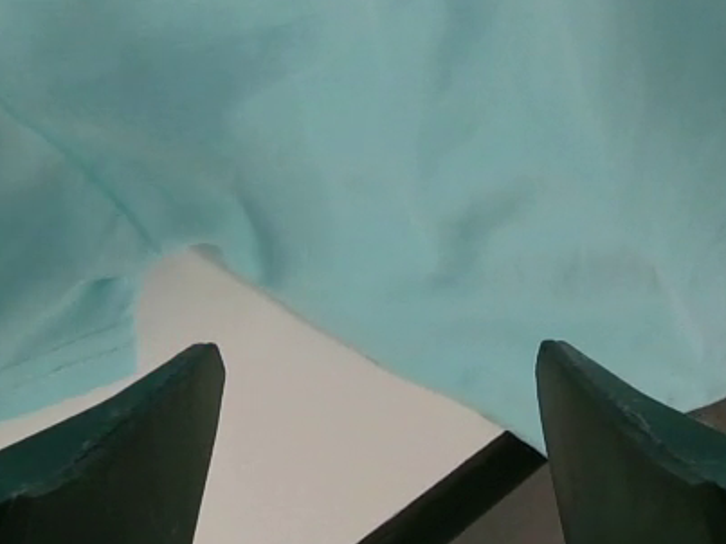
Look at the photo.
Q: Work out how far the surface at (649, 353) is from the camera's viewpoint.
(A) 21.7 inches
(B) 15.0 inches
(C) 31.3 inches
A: (B)
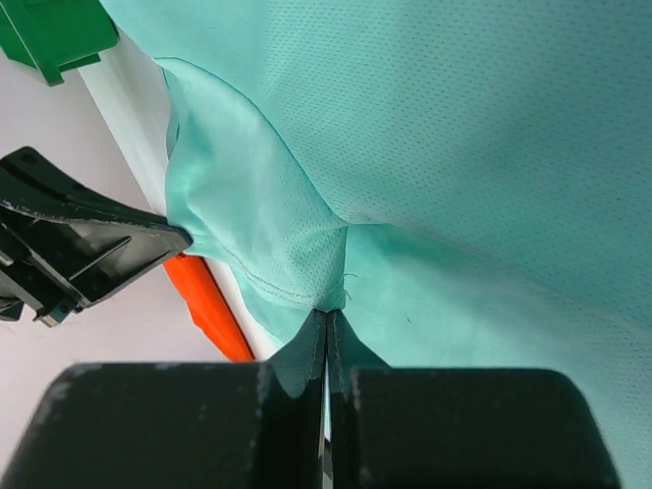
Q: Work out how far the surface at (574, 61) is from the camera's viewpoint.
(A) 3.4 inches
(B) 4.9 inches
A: (A)
